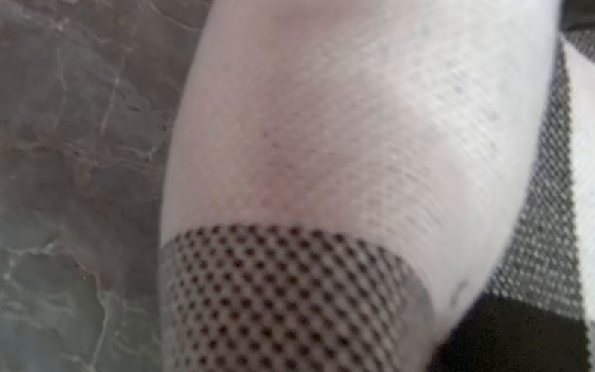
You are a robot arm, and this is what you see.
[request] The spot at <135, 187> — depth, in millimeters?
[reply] about 120 mm
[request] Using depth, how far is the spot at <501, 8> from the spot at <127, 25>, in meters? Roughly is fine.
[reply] about 0.09 m
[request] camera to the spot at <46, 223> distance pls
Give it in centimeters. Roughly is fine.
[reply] about 11 cm
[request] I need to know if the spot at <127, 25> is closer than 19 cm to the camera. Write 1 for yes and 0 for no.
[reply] 1
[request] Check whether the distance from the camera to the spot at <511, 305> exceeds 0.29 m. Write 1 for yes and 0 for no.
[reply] 0
